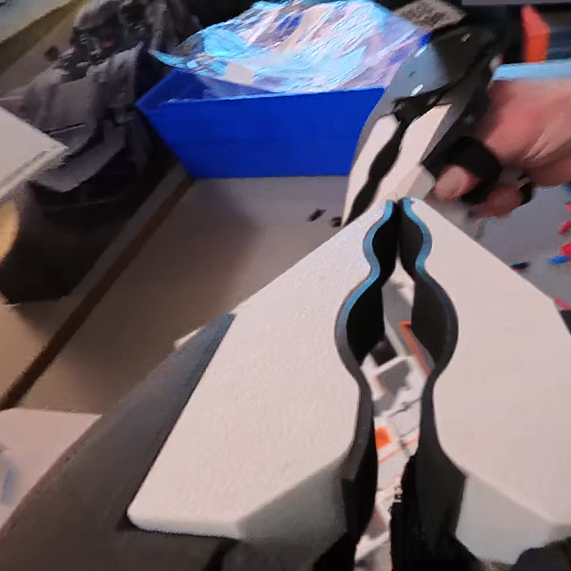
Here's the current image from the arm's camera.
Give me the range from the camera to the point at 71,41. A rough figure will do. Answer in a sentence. In this image, the depth of the point at 71,41 is roughly 58 cm.
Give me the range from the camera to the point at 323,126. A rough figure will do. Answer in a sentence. In this image, the depth of the point at 323,126 is roughly 53 cm.
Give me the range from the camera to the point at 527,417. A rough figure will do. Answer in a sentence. In this image, the depth of the point at 527,417 is roughly 7 cm.
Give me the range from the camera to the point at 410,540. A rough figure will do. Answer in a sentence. In this image, the depth of the point at 410,540 is roughly 29 cm.
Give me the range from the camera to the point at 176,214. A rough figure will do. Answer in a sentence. In this image, the depth of the point at 176,214 is roughly 63 cm.
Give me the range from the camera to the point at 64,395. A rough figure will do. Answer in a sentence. In this image, the depth of the point at 64,395 is roughly 49 cm.
